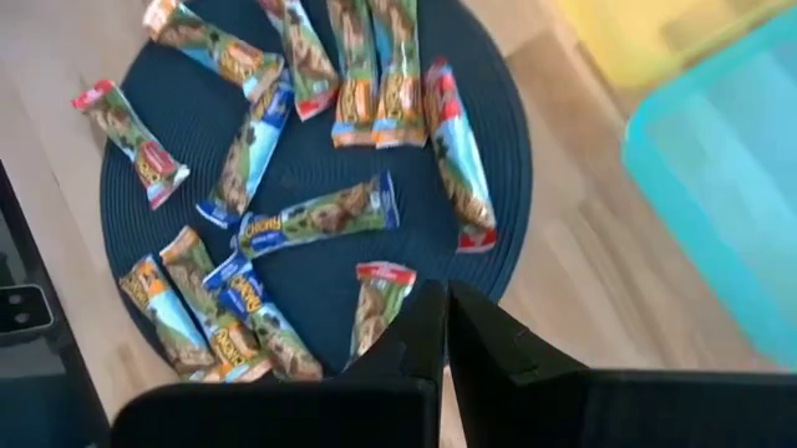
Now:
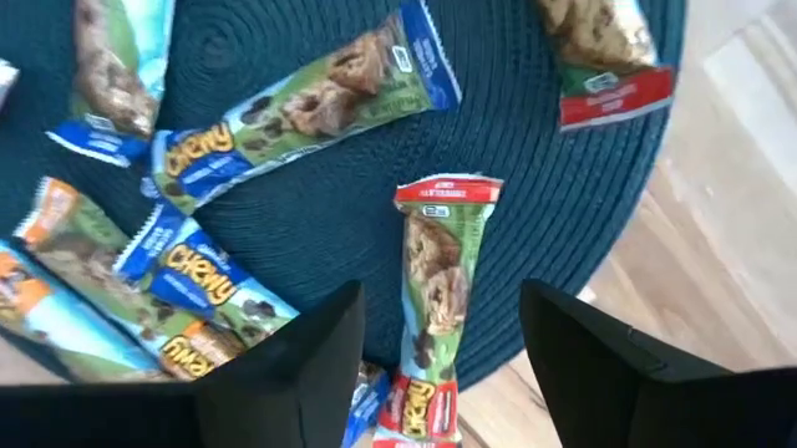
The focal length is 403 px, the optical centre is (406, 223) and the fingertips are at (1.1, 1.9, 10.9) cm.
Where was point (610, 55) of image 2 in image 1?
[470, 217]
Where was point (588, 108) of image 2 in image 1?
[469, 241]
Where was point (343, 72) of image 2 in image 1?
[342, 201]
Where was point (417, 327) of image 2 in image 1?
[353, 349]
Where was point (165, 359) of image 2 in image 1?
[213, 340]
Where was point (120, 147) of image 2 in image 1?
[226, 218]
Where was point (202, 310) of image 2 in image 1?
[240, 314]
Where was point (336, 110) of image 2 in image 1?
[336, 219]
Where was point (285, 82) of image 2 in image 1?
[314, 201]
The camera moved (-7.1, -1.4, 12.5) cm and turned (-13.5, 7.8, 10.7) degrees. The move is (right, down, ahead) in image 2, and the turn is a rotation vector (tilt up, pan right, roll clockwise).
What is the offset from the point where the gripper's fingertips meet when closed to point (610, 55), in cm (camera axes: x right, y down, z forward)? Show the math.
In image 1: (470, 217)
Lens distortion: small
Corrected for the turn = (470, 217) rotated by (13.5, -7.8, -10.7) degrees = (405, 114)
Shift in x = 405 − 610 = -205 px
Pixels from centre = 405 − 406 = -1 px
Depth = (focal length × move right − pixels from centre × move ahead) / shift = (403 × (-7.1) − (-1) × 12.5) / (-205) = (-2861.3 − (-12.5)) / (-205) = -2848.8 / (-205) = 13.9 cm
Right of the camera = (x − centre x) × depth / focal length = (610 − 406) × 13.9 / 403 = 7.0 cm
Down from the camera = (y − centre y) × depth / focal length = (55 − 223) × 13.9 / 403 = -5.8 cm
Offset = (right, down, depth) − fingertips = (7.0, -5.8, 13.9) − (1.1, 1.9, 10.9) = (5.9, -7.7, 3.0) cm
Would the fingertips close on that exact spot? no
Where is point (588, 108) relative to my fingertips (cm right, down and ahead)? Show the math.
In image 1: (469, 241)
Lens distortion: small
Corrected for the turn = (469, 241) rotated by (13.5, -7.8, -10.7) degrees = (408, 139)
Shift in x = 408 − 588 = -180 px
Pixels from centre = 408 − 406 = 2 px
Depth = (focal length × move right − pixels from centre × move ahead) / shift = (403 × (-7.1) − 2 × 12.5) / (-180) = (-2861.3 − 25) / (-180) = -2886.3 / (-180) = 16.0 cm
Right of the camera = (x − centre x) × depth / focal length = (588 − 406) × 16.0 / 403 = 7.2 cm
Down from the camera = (y − centre y) × depth / focal length = (108 − 223) × 16.0 / 403 = -4.6 cm
Offset = (right, down, depth) − fingertips = (7.2, -4.6, 16.0) − (1.1, 1.9, 10.9) = (6.1, -6.5, 5.1) cm
Would the fingertips close on that exact spot? no
